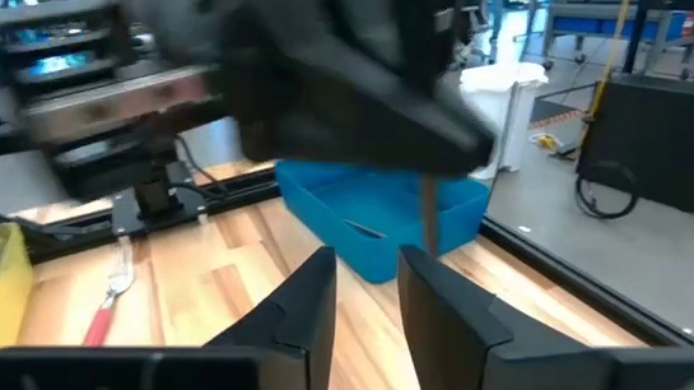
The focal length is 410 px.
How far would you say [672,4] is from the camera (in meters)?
2.306

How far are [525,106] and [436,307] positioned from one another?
8.133 feet

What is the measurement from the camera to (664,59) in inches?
141.29

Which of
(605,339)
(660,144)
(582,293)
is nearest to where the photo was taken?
(605,339)

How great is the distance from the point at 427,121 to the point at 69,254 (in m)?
0.588

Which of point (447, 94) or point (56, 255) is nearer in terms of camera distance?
point (447, 94)

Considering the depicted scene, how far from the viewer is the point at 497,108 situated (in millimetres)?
2221

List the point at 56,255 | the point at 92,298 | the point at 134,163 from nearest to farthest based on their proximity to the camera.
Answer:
1. the point at 134,163
2. the point at 92,298
3. the point at 56,255

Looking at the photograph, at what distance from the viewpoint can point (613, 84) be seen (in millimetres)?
2054

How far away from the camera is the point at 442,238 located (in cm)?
49.1

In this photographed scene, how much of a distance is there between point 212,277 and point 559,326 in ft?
1.228

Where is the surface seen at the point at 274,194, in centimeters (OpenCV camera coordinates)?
(-11.5, -0.1, 65.2)

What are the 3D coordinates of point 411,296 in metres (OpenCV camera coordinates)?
(0.014, 0.023, 0.093)

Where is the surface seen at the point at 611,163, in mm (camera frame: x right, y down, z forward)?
(1359, -161, 2160)

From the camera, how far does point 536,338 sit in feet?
0.205

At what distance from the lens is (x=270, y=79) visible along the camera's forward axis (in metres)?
0.129

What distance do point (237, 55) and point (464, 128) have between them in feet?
0.226

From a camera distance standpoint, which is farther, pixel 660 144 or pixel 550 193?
pixel 550 193

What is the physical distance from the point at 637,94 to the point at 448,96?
236.6cm

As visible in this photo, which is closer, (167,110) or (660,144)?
(167,110)

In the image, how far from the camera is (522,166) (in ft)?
8.640

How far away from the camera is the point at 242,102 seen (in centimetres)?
13.0

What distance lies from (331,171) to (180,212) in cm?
23.9
